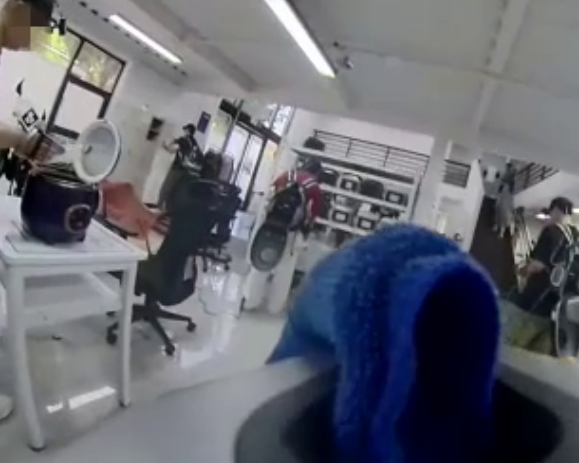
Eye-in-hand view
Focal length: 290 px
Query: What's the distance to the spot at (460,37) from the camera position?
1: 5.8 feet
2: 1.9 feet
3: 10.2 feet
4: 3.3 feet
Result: 1
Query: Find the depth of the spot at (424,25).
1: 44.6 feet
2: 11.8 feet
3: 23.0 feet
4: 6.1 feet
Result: 4
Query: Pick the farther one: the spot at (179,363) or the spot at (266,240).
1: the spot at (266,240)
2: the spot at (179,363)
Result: 1
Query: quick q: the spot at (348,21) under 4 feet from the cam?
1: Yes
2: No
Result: 2
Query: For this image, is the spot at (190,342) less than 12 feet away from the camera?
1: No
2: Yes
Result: 2
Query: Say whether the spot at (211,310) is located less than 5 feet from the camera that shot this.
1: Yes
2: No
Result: 2
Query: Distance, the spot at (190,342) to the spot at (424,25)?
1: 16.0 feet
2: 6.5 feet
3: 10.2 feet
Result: 3
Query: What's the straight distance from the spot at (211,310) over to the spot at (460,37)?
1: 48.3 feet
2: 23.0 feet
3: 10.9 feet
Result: 3
